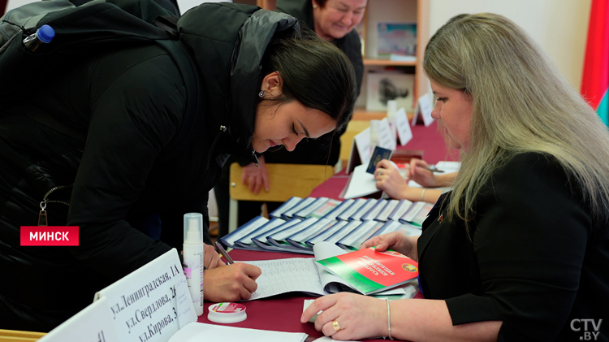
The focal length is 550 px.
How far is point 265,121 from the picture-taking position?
139 cm

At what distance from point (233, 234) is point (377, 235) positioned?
1.48 feet

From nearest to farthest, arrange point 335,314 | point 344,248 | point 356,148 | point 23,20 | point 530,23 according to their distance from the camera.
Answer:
point 335,314 → point 23,20 → point 344,248 → point 356,148 → point 530,23

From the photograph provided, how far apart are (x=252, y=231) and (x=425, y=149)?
1981 millimetres

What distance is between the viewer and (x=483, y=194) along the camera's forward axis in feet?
3.45

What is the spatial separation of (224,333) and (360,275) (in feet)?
1.24

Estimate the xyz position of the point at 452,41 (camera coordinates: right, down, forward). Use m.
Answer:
(0.33, -0.29, 1.21)

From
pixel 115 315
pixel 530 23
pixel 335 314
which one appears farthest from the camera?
pixel 530 23

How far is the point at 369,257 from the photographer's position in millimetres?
1418

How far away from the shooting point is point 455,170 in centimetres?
278

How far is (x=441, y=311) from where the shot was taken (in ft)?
3.50

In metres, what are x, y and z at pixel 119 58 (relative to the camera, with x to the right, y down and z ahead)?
(-0.40, -0.25, 1.21)

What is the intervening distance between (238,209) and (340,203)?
1.14 metres

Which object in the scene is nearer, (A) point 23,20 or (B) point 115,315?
(B) point 115,315

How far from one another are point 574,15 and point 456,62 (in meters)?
4.38

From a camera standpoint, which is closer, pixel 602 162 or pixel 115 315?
pixel 115 315

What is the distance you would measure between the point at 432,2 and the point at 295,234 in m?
4.23

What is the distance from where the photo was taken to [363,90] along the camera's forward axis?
18.0ft

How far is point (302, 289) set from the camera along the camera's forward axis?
127 centimetres

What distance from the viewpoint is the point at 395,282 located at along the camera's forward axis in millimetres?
1287

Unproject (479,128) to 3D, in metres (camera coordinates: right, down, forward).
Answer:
(0.36, -0.09, 1.15)

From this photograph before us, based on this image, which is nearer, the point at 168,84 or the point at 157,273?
the point at 157,273

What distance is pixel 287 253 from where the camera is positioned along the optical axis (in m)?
1.61
